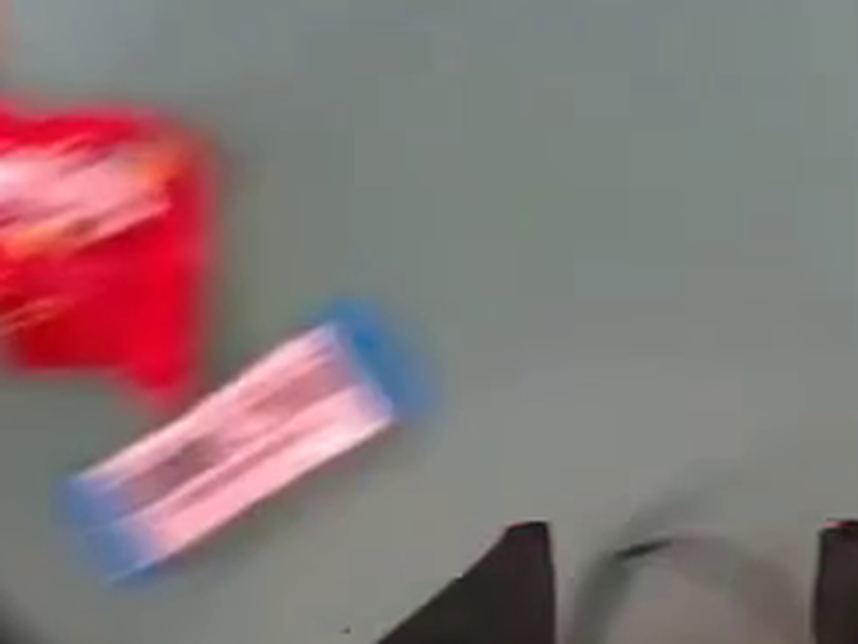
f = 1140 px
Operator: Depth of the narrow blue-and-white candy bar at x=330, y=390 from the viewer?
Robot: ~11.4 inches.
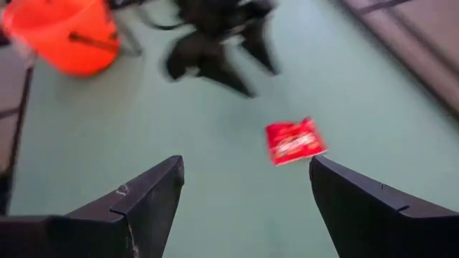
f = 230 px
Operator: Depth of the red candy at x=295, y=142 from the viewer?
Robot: ~14.8 inches.
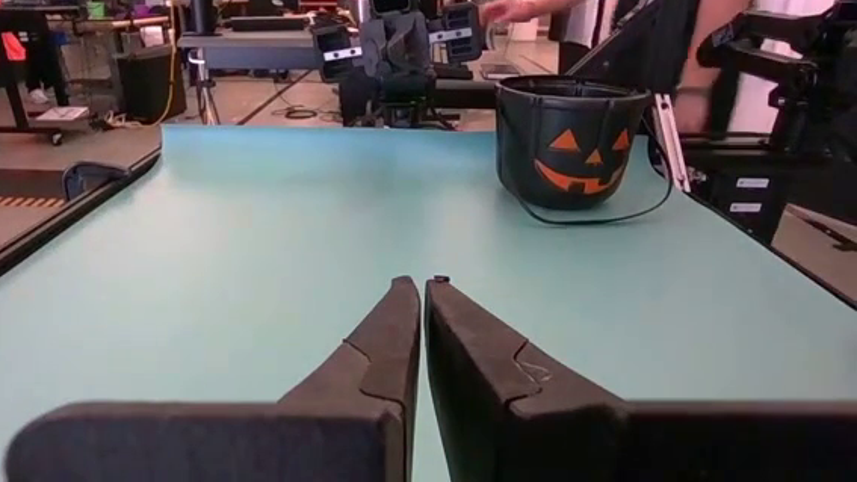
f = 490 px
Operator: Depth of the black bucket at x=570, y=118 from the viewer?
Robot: ~20.0 inches.
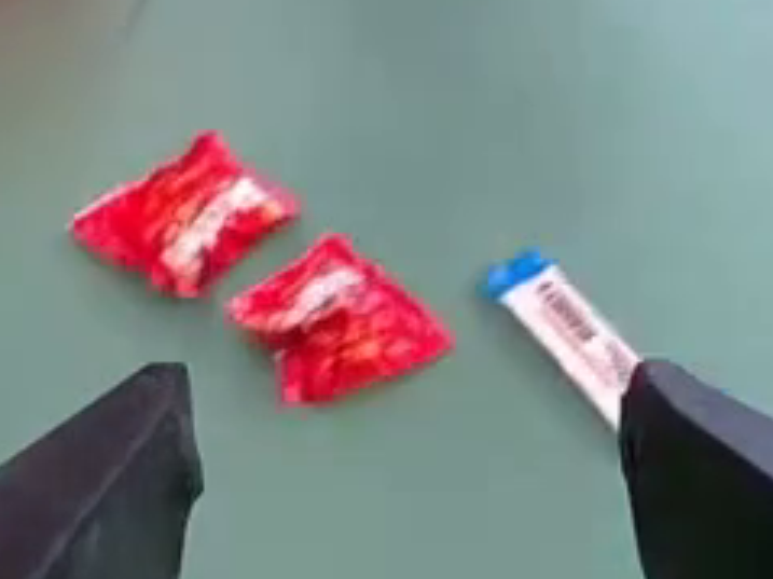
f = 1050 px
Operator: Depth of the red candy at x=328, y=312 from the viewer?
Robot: ~16.8 inches.
